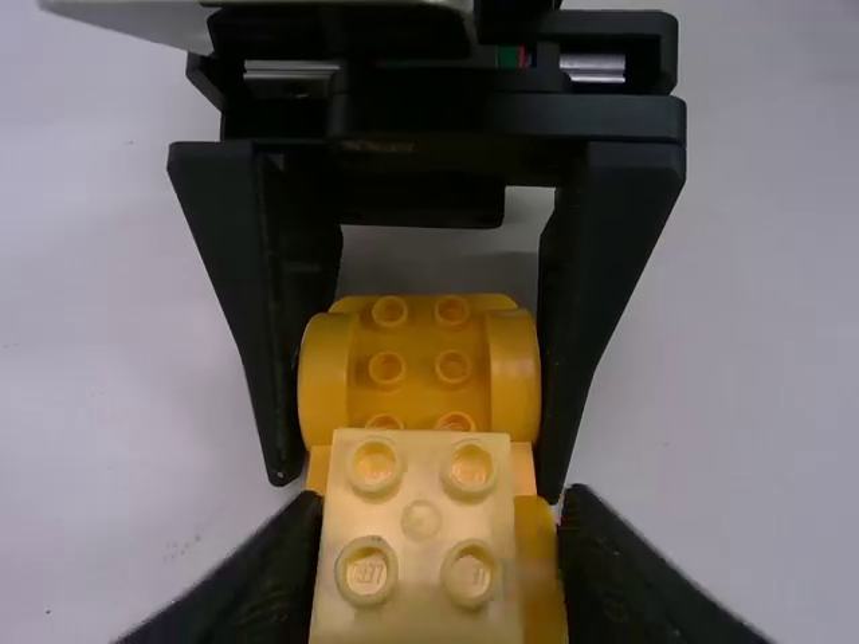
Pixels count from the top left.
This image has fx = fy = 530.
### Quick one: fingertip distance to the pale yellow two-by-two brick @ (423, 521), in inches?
0.3

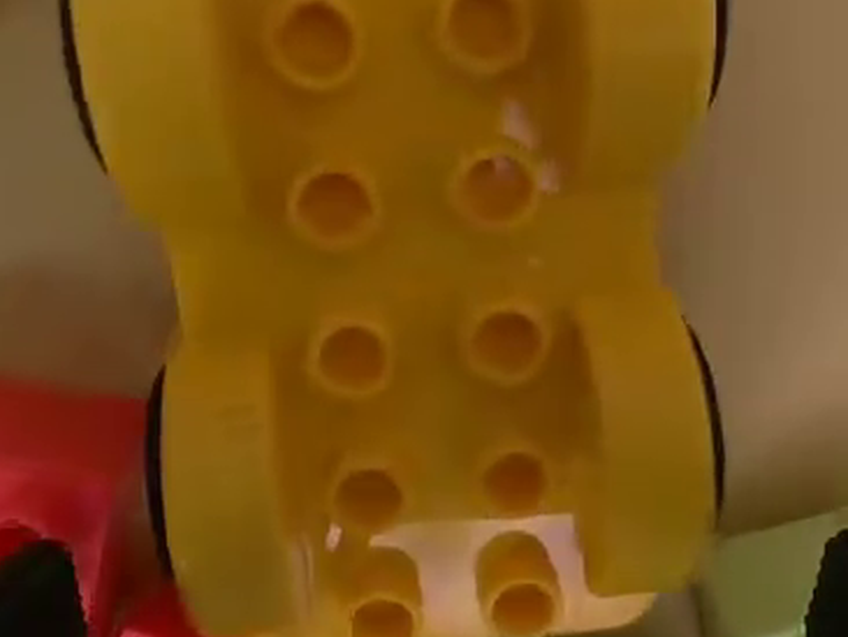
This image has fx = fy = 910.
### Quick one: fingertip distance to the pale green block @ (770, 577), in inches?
2.0

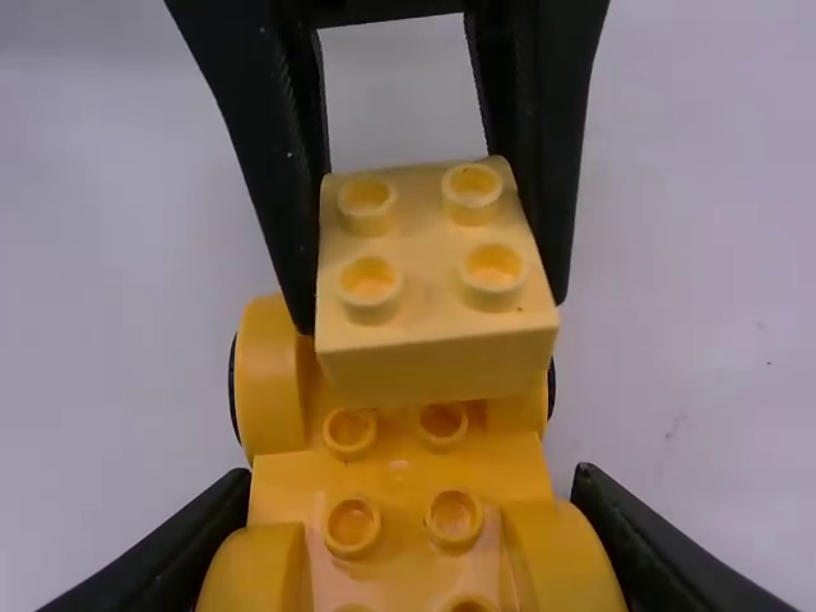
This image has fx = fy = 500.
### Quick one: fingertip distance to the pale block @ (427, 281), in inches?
1.8

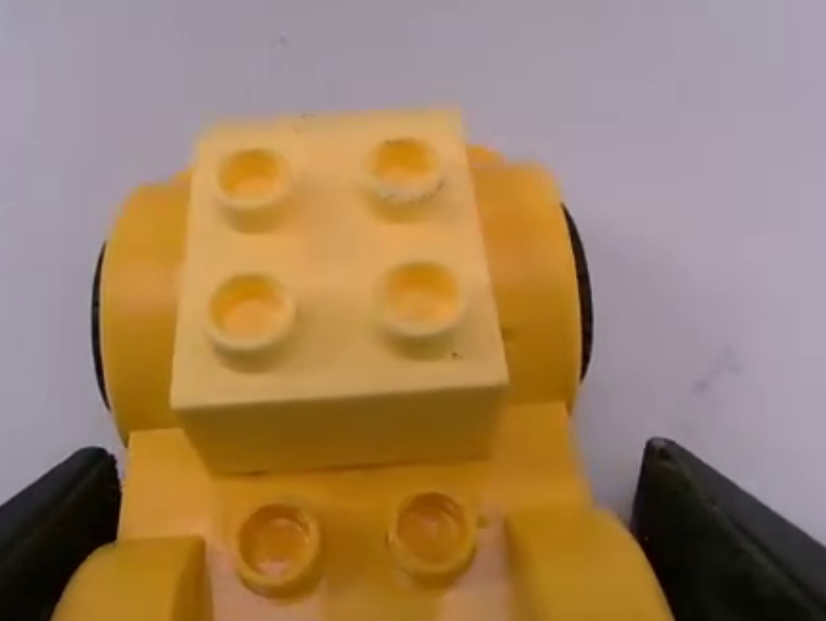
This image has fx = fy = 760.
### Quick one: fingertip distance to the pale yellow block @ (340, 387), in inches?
1.2

